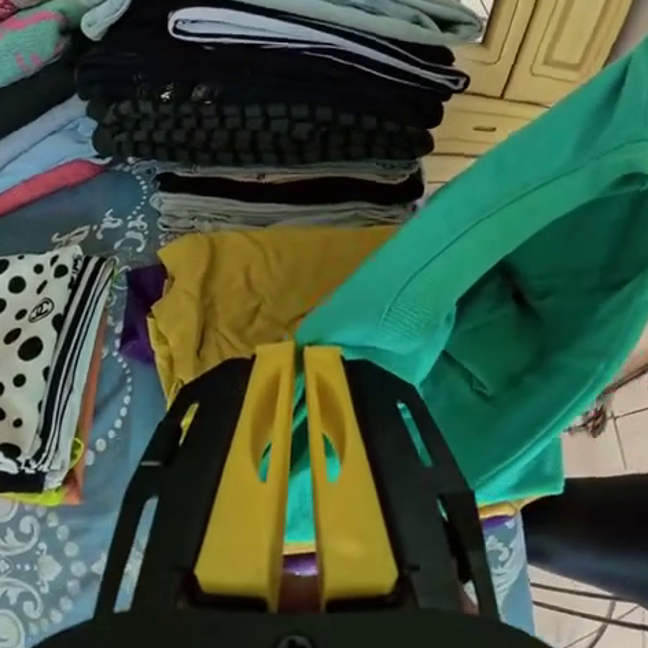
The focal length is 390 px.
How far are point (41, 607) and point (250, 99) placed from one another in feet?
2.475

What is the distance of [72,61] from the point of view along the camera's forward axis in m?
0.468

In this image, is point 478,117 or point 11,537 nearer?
point 11,537

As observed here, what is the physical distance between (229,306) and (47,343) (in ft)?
0.766

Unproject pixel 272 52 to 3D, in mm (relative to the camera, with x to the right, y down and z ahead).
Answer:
(-57, -339, 417)

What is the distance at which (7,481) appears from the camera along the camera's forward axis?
13.02 inches

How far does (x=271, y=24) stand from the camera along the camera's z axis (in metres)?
0.369

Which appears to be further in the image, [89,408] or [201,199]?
[201,199]

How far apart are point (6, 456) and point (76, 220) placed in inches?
19.43

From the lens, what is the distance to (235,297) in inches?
18.56

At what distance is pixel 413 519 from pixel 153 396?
51.2 cm

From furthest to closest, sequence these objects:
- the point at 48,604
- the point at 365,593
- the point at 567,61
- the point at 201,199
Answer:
the point at 567,61 > the point at 201,199 > the point at 48,604 > the point at 365,593

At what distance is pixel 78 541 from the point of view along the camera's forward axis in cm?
40.1

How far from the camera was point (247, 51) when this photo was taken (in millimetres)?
414

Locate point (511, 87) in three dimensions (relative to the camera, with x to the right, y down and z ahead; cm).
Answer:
(72.6, -91.4, 125.3)

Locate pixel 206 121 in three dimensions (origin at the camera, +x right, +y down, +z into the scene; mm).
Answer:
(-156, -283, 483)

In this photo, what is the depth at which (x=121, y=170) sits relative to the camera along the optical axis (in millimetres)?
687

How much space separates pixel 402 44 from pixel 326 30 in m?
0.100

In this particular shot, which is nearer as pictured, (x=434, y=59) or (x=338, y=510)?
(x=338, y=510)

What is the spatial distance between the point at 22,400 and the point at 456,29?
670 millimetres

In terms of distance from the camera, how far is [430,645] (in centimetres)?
4.4

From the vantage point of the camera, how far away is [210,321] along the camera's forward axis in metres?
0.455

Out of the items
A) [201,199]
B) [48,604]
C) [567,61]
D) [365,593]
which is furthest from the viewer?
[567,61]
